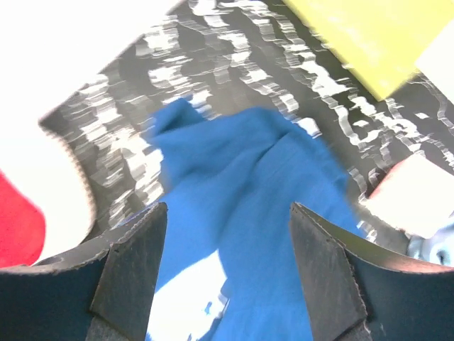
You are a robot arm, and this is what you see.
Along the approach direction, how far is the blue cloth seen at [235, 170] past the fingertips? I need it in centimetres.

15.2 cm

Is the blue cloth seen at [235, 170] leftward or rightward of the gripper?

Right

